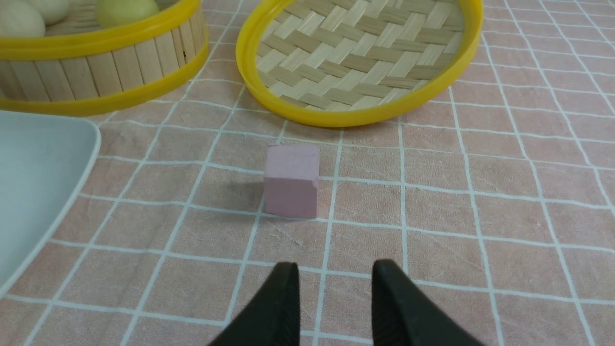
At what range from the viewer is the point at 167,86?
15.34 inches

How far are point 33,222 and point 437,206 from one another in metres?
0.257

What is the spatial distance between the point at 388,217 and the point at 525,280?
87 millimetres

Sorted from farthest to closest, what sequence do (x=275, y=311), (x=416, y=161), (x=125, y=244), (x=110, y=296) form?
(x=416, y=161) → (x=125, y=244) → (x=110, y=296) → (x=275, y=311)

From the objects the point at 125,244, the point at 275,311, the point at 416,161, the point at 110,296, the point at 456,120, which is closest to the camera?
the point at 275,311

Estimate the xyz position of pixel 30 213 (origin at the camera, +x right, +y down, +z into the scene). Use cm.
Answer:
(-18.0, 2.0, 27.5)

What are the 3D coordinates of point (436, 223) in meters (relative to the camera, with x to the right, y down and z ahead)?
(0.078, 0.028, 0.284)

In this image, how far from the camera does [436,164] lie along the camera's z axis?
32.7 centimetres

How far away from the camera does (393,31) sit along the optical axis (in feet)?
1.337

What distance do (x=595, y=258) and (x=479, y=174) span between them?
9.0 cm

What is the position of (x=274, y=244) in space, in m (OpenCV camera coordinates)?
(-0.026, 0.039, 0.269)

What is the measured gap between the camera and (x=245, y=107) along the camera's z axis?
1.237ft

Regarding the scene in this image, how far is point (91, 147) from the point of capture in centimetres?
29.8

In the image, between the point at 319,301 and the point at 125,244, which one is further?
the point at 125,244

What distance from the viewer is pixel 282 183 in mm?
264

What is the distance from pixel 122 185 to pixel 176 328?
0.124 meters

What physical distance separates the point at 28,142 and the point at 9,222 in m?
0.079

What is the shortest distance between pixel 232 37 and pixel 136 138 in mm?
187

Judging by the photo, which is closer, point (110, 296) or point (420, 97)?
point (110, 296)

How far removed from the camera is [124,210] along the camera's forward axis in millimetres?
287

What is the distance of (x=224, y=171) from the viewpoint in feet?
1.038

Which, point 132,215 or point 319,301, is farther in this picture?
point 132,215

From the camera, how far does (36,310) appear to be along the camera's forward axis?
23.4 cm
